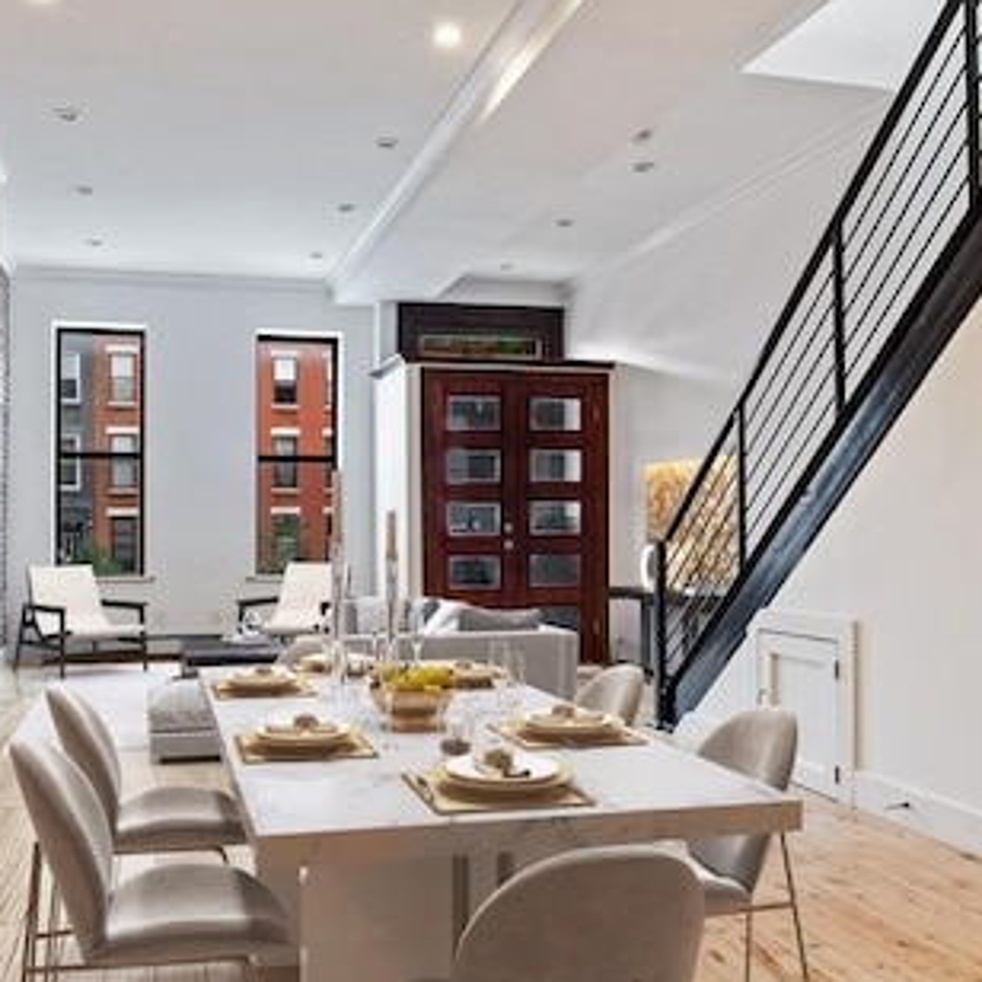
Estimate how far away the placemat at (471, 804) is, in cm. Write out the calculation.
Edge pixels: (406, 784), (592, 803)
Physical size ≈ 33.4 cm
Size in the image = √((592 − 406)² + (803 − 784)²) = 187 px
Focal length ≈ 1090 px
Distance from the camera = focal length × physical size ÷ size in the image = 1090 × 33.4 ÷ 187 = 194.7 cm
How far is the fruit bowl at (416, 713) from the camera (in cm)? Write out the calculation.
Edge pixels: (370, 699), (452, 701)
Physical size ≈ 19.0 cm
Size in the image = √((452 − 370)² + (701 − 699)²) = 82 px
Distance from the camera = focal length × physical size ÷ size in the image = 1090 × 19.0 ÷ 82 = 252.6 cm
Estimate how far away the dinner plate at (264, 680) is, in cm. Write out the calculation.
Edge pixels: (217, 683), (301, 681)
Physical size ≈ 24.1 cm
Size in the image = √((301 − 217)² + (683 − 681)²) = 84 px
Distance from the camera = focal length × physical size ÷ size in the image = 1090 × 24.1 ÷ 84 = 312.7 cm
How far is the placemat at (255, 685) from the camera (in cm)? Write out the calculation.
Edge pixels: (212, 687), (309, 685)
Physical size ≈ 27.1 cm
Size in the image = √((309 − 212)² + (687 − 685)²) = 97 px
Distance from the camera = focal length × physical size ÷ size in the image = 1090 × 27.1 ÷ 97 = 304.5 cm
